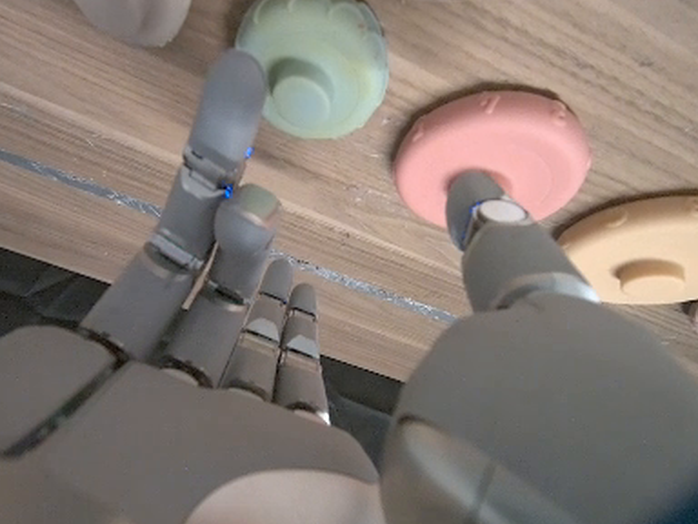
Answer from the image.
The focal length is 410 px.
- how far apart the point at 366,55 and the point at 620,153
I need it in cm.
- 12.6 cm or so.
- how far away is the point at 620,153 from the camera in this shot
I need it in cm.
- Estimated at 20.7 cm.
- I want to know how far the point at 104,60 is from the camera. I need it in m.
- I'd estimate 0.196 m.
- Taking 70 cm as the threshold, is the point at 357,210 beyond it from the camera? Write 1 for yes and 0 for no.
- 0
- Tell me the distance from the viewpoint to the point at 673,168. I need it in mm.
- Approximately 211 mm.
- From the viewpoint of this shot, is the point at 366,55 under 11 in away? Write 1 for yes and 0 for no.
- 1
